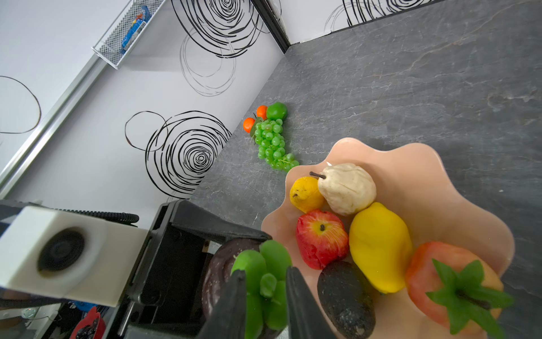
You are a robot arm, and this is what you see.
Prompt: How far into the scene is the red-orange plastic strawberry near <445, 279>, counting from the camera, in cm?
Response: 13 centimeters

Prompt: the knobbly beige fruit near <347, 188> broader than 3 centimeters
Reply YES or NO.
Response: YES

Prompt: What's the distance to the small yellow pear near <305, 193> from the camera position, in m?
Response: 0.27 meters

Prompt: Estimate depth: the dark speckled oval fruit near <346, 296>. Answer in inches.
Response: 7 inches

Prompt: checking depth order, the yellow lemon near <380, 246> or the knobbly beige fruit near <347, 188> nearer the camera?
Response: The yellow lemon

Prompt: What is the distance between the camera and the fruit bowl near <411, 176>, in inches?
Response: 9 inches

